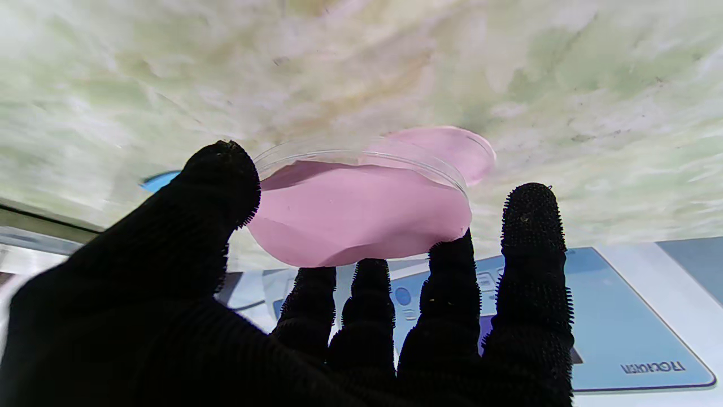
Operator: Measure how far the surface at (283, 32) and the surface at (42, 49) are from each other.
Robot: 10.8 cm
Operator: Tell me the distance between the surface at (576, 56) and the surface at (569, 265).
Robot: 37.9 cm
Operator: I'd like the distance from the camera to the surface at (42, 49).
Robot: 13.0 cm
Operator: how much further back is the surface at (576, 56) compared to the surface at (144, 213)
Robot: 5.3 cm
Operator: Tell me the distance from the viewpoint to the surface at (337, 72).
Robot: 13.4 cm
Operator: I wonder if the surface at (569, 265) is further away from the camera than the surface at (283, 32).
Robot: yes
